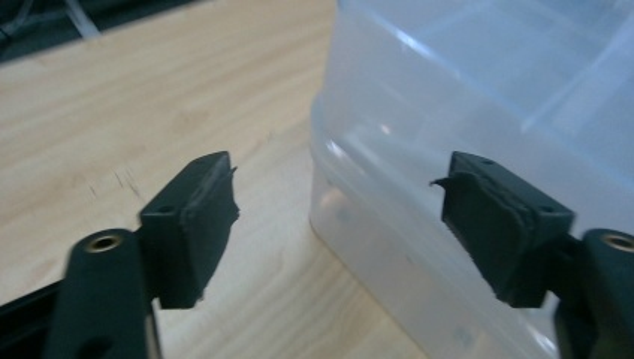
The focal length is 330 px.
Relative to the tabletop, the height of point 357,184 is 102 millimeters.
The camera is 238 millimeters above the tabletop.
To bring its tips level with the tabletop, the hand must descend 151 millimeters.
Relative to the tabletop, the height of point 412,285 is 30 millimeters.
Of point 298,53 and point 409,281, point 298,53 is lower.
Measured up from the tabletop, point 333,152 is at 102 millimeters.
